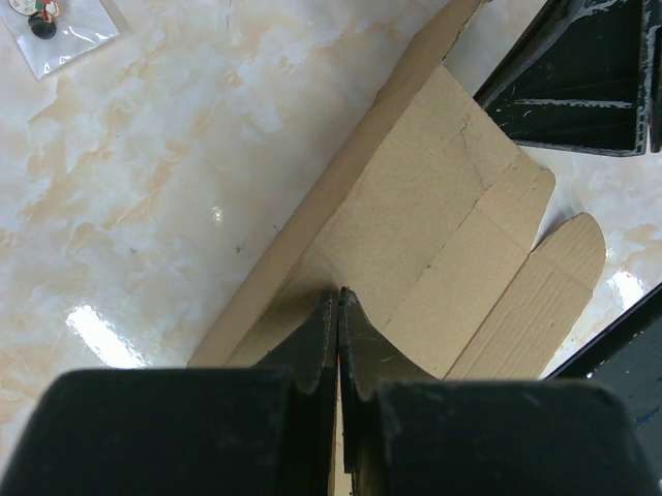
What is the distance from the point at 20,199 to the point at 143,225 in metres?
0.057

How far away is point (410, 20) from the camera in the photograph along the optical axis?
228 mm

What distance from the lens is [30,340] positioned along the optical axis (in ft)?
0.675

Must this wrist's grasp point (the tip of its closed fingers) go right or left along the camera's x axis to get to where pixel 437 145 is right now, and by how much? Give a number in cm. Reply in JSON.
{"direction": "right", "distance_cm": 3.6}

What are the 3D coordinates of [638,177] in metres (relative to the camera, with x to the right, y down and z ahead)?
(0.210, -0.050, 0.277)

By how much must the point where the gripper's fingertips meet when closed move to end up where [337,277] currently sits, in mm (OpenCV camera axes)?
(0, -9, -1)

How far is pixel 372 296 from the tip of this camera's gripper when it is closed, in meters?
0.014

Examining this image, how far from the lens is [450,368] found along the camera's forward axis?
25.7 centimetres

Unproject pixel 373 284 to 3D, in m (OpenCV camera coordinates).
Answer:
(0.014, 0.014, 0.154)

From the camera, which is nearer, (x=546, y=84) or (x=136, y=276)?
(x=546, y=84)

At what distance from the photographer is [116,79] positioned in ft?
0.652

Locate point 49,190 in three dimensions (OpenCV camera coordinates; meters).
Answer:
(-0.143, -0.029, 0.199)

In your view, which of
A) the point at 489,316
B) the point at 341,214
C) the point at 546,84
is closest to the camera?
the point at 341,214

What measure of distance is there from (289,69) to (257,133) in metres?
0.039

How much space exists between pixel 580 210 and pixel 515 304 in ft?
0.259

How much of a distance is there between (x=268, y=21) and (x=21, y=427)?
250 mm

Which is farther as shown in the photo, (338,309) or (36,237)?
(36,237)

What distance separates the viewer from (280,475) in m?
0.036

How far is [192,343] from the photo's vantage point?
224 millimetres

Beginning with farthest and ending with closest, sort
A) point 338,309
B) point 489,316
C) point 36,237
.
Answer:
point 489,316, point 36,237, point 338,309

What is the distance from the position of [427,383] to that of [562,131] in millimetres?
186

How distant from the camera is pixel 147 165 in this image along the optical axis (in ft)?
0.680

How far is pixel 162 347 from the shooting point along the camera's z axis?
22.1cm

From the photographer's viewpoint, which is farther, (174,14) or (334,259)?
(174,14)

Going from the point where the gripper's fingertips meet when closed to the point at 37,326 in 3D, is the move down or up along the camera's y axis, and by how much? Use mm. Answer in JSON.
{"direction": "down", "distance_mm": 21}

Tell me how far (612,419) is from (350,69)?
22.4 centimetres

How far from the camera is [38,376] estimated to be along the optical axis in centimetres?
20.9
